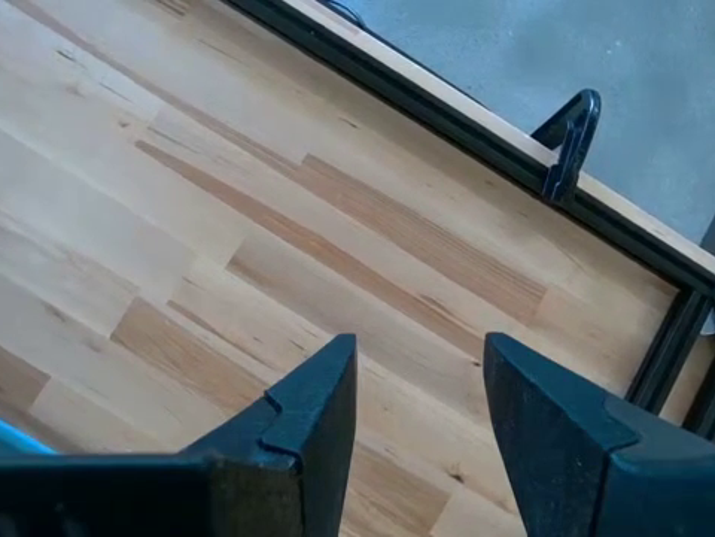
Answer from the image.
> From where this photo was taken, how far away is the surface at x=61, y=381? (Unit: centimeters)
37.0
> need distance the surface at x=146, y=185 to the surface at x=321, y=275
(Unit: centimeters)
15.4
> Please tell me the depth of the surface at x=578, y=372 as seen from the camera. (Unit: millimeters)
390
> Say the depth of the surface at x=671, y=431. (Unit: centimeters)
6.2
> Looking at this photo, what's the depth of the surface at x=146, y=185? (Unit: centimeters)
38.8
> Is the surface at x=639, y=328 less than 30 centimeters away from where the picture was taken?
no
